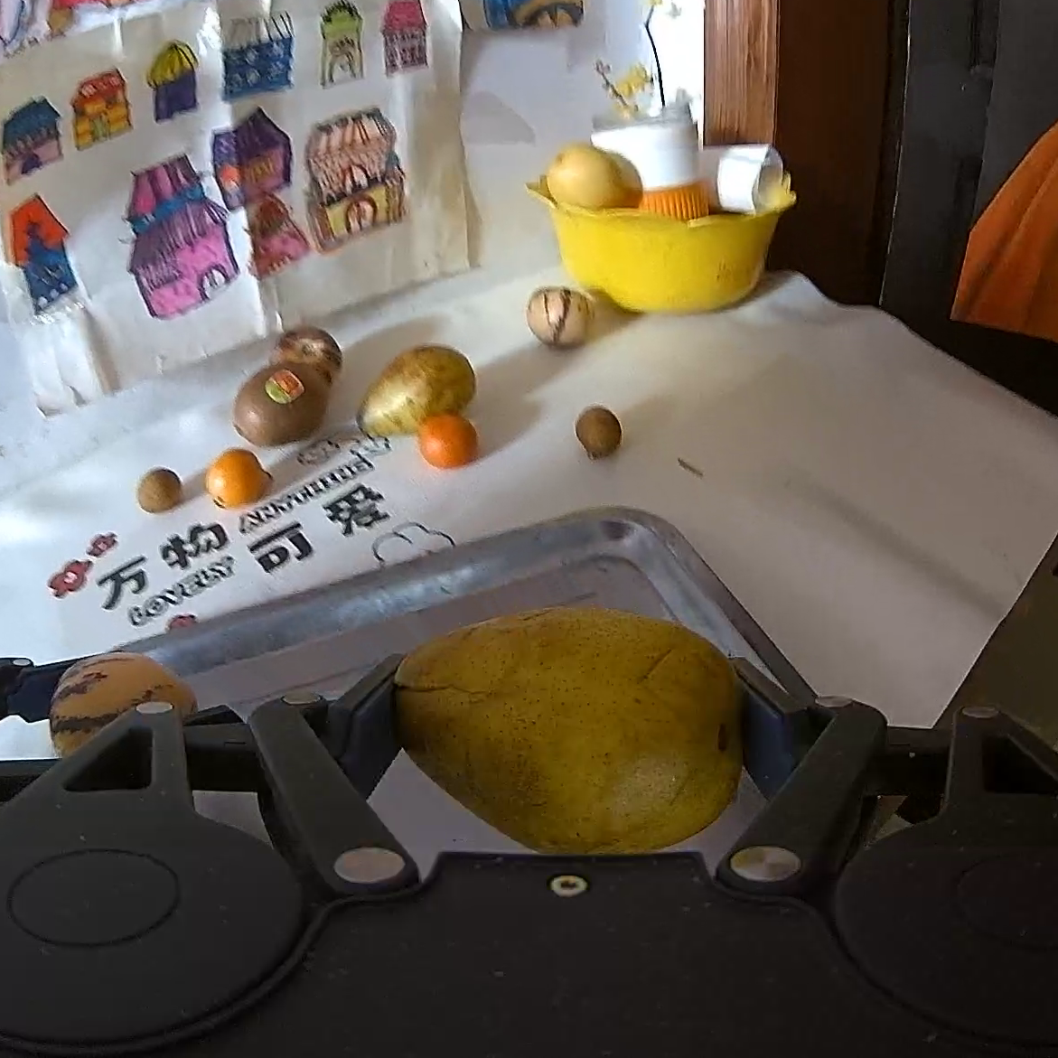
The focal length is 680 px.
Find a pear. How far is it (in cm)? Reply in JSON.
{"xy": [427, 380], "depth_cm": 38.0}
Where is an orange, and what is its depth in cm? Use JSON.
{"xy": [448, 437], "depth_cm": 37.4}
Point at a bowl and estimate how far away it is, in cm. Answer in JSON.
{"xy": [649, 262], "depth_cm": 46.8}
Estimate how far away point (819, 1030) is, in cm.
3.5
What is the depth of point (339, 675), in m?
0.279
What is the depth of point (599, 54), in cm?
51.5
